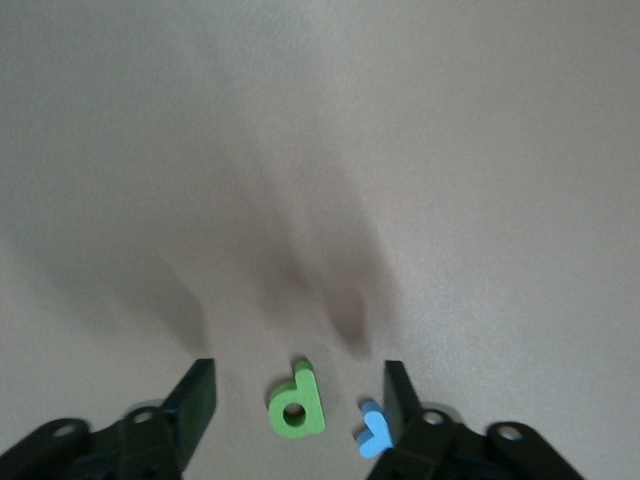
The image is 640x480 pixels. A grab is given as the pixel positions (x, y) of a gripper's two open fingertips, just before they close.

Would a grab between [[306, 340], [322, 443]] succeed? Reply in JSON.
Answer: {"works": true}

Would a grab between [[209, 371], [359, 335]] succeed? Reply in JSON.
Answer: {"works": false, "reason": "slips"}

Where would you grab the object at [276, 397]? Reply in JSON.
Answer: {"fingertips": [[246, 401], [344, 390]]}

